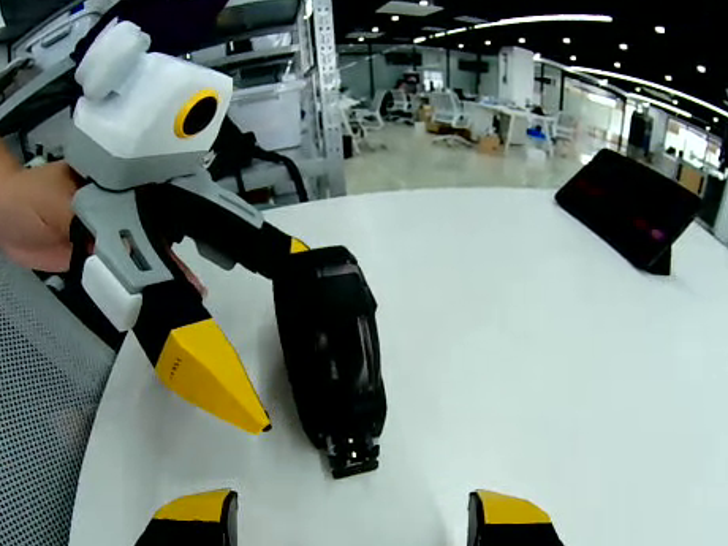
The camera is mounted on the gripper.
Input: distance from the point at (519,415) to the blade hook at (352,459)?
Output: 10.6 centimeters
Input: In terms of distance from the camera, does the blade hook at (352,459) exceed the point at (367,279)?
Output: Nope
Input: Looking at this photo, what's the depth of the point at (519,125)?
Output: 381.9 centimeters
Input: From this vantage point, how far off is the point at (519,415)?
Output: 17.5 centimeters
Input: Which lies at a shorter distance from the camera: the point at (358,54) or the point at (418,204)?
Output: The point at (418,204)
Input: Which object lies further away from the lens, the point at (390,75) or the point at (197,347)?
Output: The point at (390,75)
